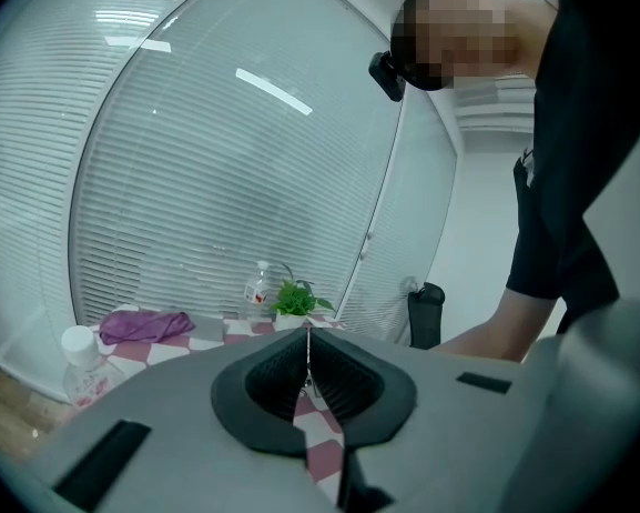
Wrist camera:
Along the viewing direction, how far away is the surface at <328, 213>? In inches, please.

About 26.1 inches.

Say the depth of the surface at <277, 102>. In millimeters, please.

About 414 millimeters.

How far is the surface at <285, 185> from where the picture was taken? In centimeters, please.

About 53.0 centimeters.

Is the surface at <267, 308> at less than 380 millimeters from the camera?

No.

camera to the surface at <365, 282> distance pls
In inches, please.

About 36.7 inches.

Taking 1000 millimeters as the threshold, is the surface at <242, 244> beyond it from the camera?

No.

